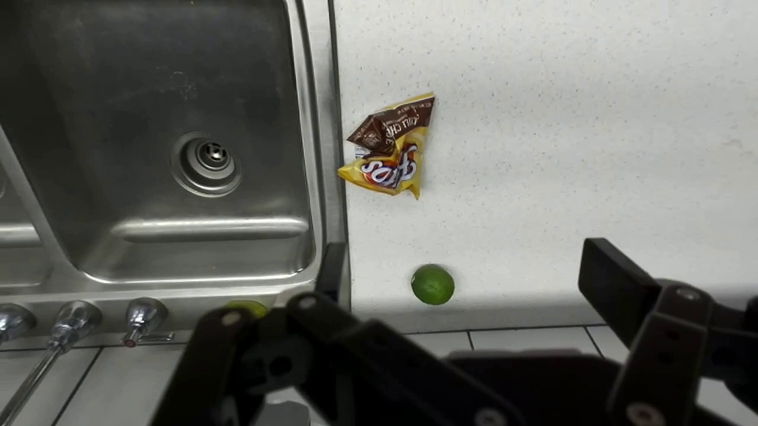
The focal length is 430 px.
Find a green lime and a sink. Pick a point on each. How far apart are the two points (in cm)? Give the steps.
Green lime: pixel (433, 284), depth ≈ 64.3 cm
Sink: pixel (118, 106), depth ≈ 63.9 cm
Gap across the image ≈ 53.5 cm
Depth gap = 64.3 - 63.9 = 0.4 cm
Distance = √(gap across the image² + depth gap²) = √(53.5² + 0.4²) = 53.5 cm
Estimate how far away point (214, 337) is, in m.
0.099
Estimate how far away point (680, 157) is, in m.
0.582
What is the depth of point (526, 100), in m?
0.532
